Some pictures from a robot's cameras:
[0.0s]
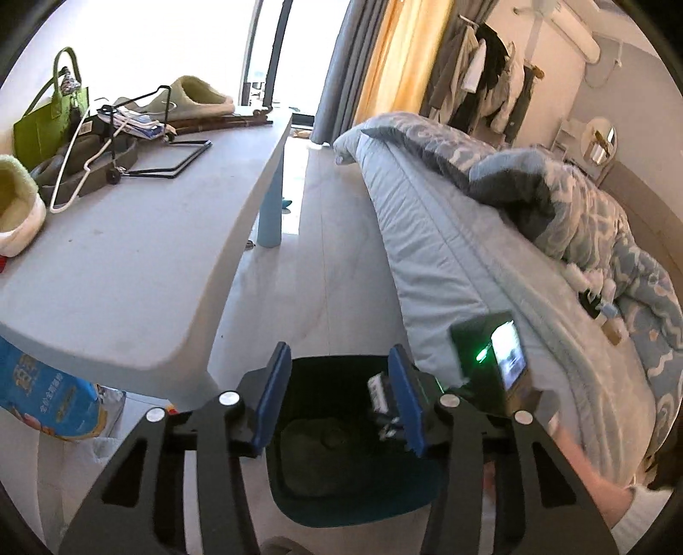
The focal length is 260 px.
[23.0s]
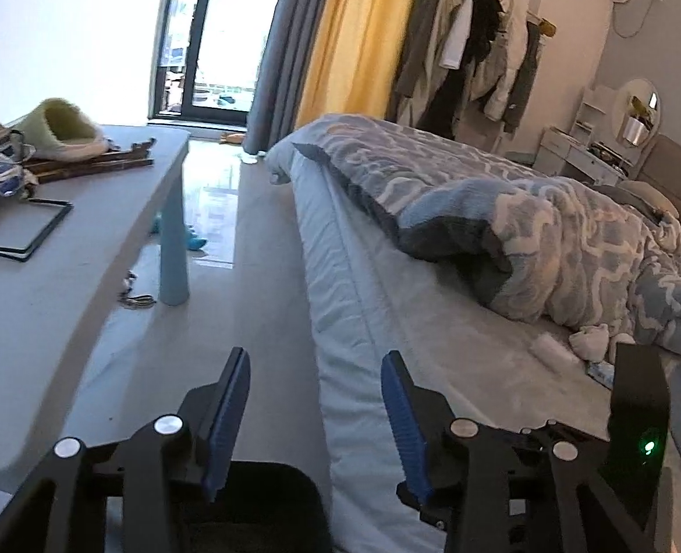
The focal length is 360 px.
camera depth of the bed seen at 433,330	398 mm.
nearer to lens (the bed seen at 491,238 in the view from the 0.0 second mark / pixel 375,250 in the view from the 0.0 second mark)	The bed seen at 491,238 in the view from the 0.0 second mark.
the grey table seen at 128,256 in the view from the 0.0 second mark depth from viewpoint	158 mm.
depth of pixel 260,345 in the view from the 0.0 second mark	626 mm.
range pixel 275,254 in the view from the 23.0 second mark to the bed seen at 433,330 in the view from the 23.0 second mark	869 mm.
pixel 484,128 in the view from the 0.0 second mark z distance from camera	1677 mm.
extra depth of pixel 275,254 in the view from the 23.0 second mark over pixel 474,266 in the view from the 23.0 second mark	716 mm.
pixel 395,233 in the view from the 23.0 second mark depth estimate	527 mm.
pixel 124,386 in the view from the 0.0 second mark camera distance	119 mm.
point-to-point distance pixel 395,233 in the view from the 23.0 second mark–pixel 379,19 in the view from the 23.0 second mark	1567 mm.
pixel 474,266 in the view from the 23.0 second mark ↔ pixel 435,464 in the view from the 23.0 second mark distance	440 mm.
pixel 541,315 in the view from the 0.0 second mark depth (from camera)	247 mm.
